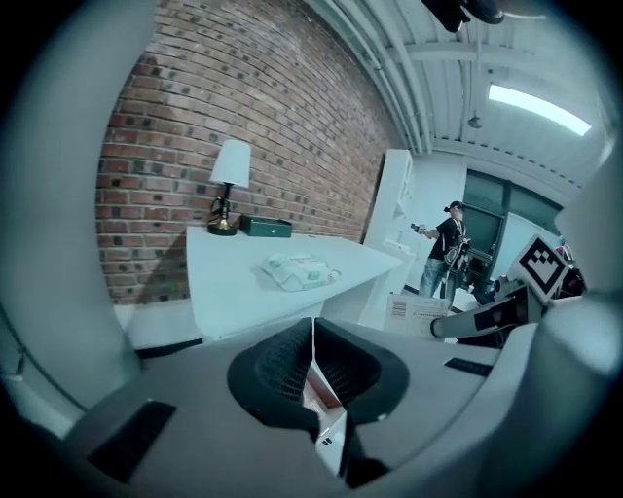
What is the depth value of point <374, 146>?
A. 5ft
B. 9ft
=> A
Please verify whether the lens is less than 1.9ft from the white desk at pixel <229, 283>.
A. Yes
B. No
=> A
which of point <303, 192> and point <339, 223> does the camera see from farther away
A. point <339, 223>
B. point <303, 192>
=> A
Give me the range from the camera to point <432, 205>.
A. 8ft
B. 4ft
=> A
